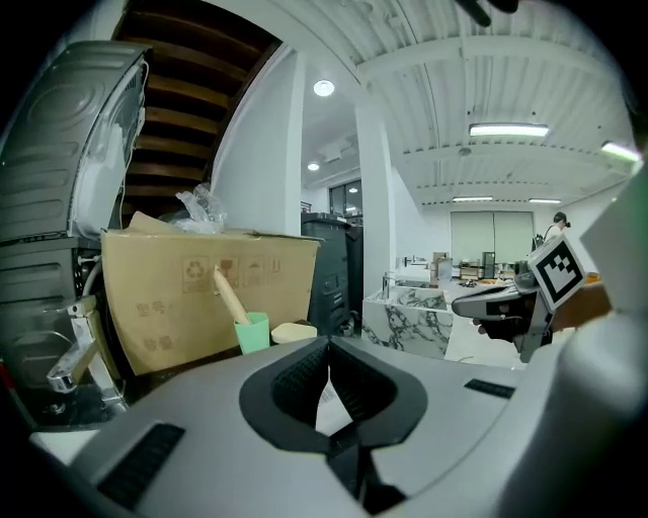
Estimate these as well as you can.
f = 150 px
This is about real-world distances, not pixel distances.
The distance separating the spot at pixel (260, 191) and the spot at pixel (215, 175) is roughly 1.52 m.
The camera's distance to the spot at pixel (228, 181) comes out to 1.21 m.
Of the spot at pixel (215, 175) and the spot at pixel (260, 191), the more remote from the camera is the spot at pixel (215, 175).
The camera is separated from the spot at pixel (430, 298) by 0.94 m.
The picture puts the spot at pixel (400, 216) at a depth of 4.58 m.
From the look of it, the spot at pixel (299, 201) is 0.73 m from the camera.
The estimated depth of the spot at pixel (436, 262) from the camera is 4.59 m.
